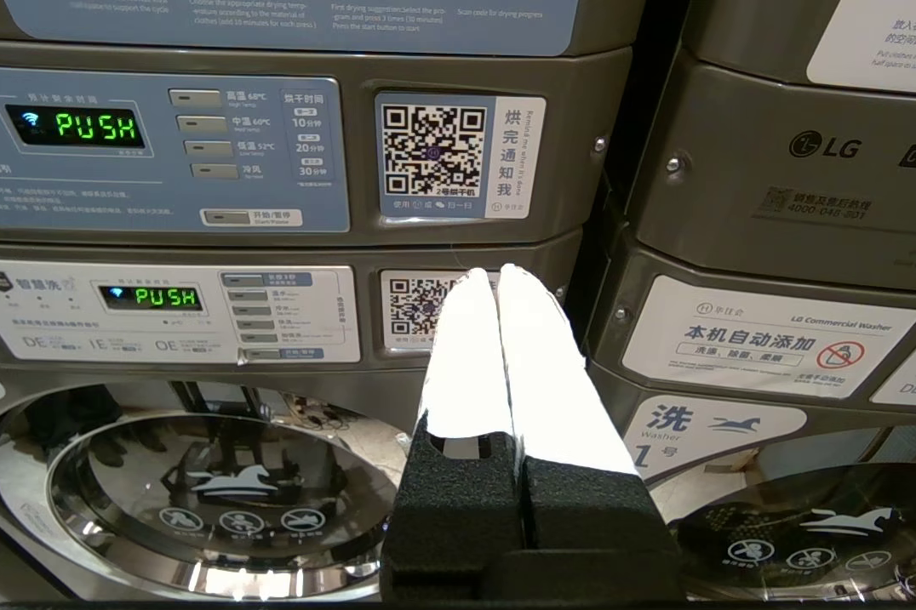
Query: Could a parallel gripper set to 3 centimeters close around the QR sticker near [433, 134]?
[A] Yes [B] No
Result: [B] No
